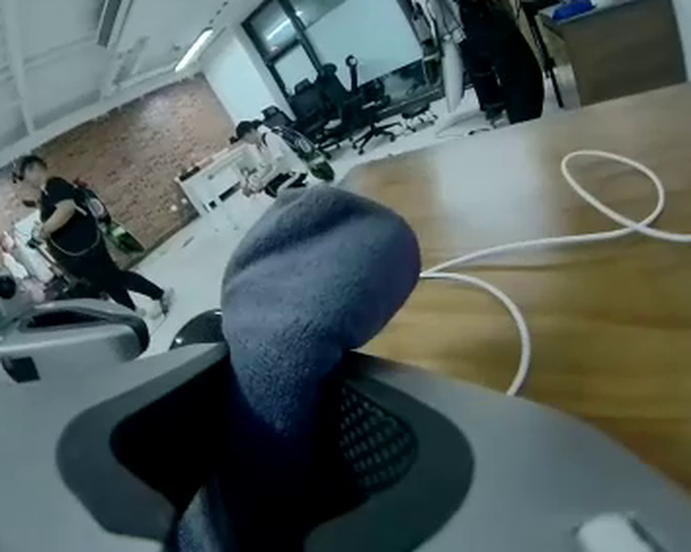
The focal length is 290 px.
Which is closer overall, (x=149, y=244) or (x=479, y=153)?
(x=479, y=153)

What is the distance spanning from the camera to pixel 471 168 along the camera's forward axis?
36.9cm

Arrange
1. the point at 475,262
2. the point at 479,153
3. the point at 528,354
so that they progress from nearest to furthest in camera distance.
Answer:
the point at 528,354 → the point at 475,262 → the point at 479,153

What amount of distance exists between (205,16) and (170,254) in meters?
3.69

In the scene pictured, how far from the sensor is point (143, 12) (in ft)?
5.77

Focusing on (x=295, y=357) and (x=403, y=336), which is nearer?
(x=295, y=357)

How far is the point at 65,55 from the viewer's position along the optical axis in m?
1.74

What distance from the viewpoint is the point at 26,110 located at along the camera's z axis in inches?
72.35

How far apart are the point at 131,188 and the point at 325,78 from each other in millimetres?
3478

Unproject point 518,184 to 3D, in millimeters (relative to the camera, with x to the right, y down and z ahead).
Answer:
(188, -88, 297)

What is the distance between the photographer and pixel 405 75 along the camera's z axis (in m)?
3.60

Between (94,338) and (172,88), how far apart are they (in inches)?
234.98

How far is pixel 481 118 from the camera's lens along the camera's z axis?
2.41m

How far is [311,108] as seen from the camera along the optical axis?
162.66 inches

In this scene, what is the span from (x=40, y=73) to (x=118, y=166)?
1.98 metres

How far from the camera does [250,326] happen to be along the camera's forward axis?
0.08m

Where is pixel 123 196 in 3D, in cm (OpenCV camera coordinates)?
(-346.3, -113.9, 369.2)
